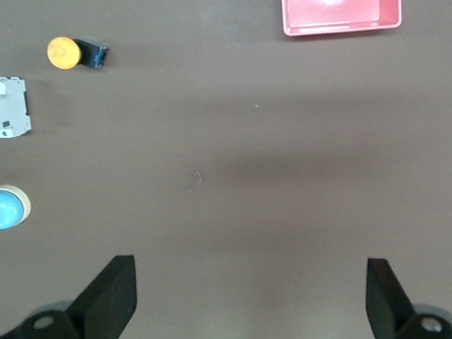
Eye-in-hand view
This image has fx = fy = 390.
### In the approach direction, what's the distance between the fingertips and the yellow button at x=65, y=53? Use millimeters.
325

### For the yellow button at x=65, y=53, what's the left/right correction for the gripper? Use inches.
left by 10

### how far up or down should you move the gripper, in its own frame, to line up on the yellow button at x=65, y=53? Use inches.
up by 4

